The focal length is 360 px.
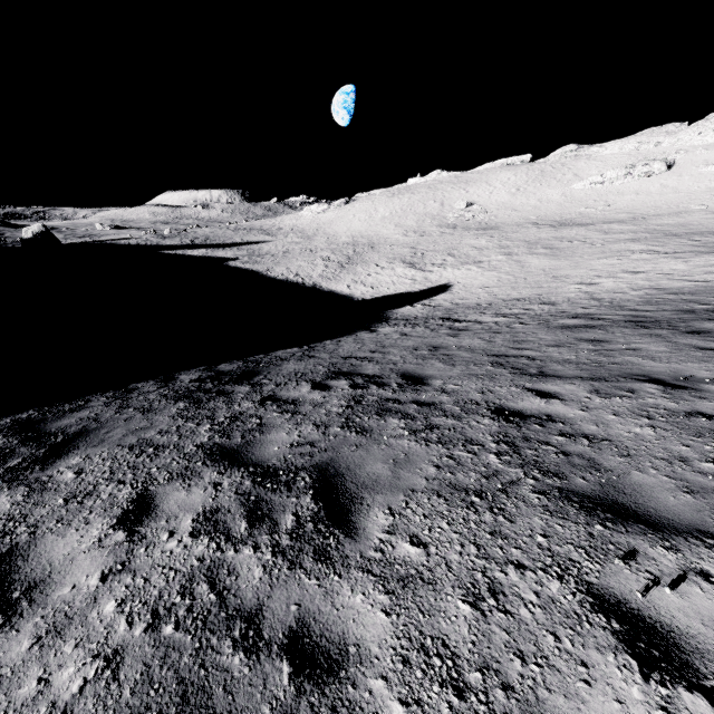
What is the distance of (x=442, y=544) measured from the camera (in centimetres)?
287

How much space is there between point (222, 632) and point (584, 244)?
4167 centimetres

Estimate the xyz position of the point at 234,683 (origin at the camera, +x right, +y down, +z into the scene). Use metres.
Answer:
(-0.71, 1.89, 2.07)

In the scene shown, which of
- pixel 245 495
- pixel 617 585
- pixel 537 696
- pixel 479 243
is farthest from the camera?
pixel 479 243

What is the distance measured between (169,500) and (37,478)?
6.58ft

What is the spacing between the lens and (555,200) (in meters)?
58.2

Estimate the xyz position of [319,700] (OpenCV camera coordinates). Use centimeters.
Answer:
(-21, 190, 198)

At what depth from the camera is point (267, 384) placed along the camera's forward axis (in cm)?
783

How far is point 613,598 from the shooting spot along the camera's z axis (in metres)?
2.35

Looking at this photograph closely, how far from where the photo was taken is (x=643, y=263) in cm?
2455

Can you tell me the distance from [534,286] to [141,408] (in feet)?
85.5

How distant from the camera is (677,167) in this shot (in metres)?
53.3

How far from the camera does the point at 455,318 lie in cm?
1900

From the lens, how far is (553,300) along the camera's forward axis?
19.8m

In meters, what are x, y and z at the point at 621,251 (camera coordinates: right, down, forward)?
(22.23, -8.85, 29.95)

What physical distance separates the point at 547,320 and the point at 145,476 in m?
14.3

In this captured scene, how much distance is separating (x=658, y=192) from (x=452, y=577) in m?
68.0

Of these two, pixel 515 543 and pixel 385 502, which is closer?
pixel 515 543

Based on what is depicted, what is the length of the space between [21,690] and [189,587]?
940 millimetres

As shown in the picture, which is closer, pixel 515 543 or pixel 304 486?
pixel 515 543

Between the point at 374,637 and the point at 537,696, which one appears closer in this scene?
the point at 537,696

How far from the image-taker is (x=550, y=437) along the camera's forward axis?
4.48 m

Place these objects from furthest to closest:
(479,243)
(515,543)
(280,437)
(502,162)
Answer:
(502,162) > (479,243) > (280,437) > (515,543)
